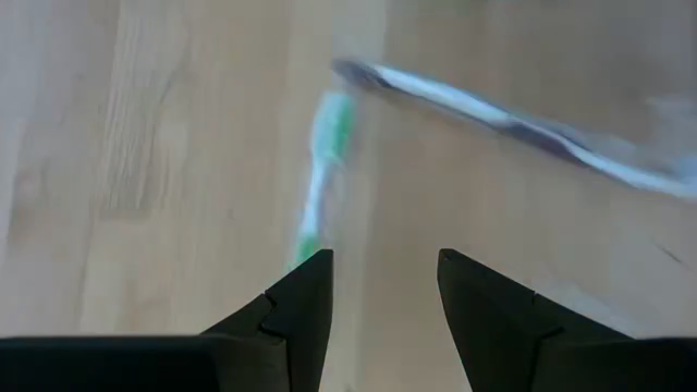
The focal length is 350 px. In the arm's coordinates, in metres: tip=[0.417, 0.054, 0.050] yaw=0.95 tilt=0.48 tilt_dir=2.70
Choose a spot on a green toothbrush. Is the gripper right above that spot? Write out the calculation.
Green toothbrush: at (324, 163)
Going straight down, the gripper lands at: (384, 255)
Gap right in the picture ≈ -0.026 m
Gap up in the picture ≈ 0.042 m
Picture right, in the arm's axes = (cos(yaw), sin(yaw)) = (cos(0.95), sin(0.95)) = (0.582, 0.813)
Picture up, in the arm's axes = (-sin(yaw), cos(yaw)) = (-0.813, 0.582)
Move = gap right × picture right + gap up × picture up = -0.026 × (0.582, 0.813) + 0.042 × (-0.813, 0.582) = (-0.049, 0.003) m
Goal = tip + move = (0.417, 0.054) + (-0.049, 0.003) = (0.368, 0.057) m
Length of the move = √((-0.049)² + 0.003²) = 0.049 m
Lined up (within 0.02 m)? 0.049 ≥ 0.02, so no
